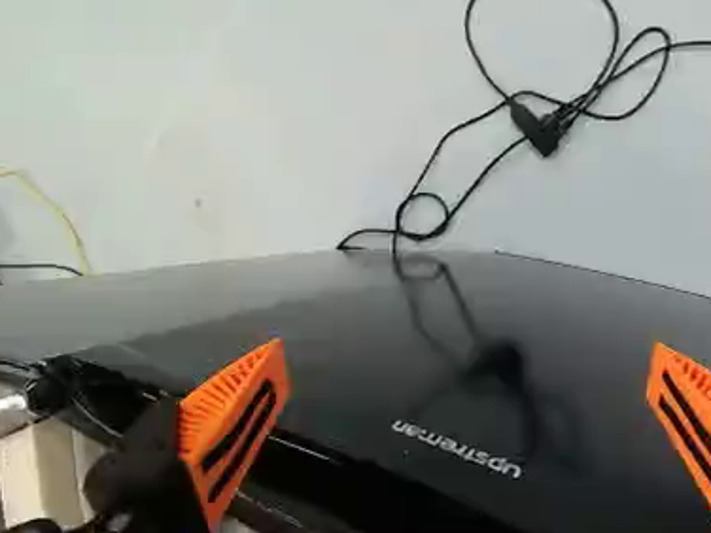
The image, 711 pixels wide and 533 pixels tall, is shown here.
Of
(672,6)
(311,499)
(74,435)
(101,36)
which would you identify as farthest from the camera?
(101,36)

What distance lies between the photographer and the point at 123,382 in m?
0.29

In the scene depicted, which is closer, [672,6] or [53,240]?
[672,6]

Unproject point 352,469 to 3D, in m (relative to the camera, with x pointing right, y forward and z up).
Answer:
(0.000, 0.211, -0.091)

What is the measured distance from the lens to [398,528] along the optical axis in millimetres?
189

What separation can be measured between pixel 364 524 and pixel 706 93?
0.90m

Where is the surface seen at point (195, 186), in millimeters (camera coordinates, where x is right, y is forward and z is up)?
(-459, 1502, 242)

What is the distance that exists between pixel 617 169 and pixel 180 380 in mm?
830

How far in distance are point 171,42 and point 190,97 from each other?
0.18m

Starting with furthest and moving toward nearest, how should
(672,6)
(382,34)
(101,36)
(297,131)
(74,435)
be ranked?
(101,36) → (297,131) → (382,34) → (672,6) → (74,435)

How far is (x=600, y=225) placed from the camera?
2.697 ft

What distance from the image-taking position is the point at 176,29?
4.823ft

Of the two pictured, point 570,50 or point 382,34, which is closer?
point 570,50

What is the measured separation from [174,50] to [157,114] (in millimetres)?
201

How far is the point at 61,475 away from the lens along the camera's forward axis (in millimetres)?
330

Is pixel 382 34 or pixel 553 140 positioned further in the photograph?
pixel 382 34

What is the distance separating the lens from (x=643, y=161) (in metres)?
0.76

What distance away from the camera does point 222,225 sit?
1.46 meters

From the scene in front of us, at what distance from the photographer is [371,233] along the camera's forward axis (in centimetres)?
114.8

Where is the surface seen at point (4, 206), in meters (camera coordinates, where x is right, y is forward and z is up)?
(-1.349, 2.148, 0.240)

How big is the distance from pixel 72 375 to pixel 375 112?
93.8 centimetres

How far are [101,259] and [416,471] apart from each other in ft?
6.07

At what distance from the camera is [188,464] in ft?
0.43
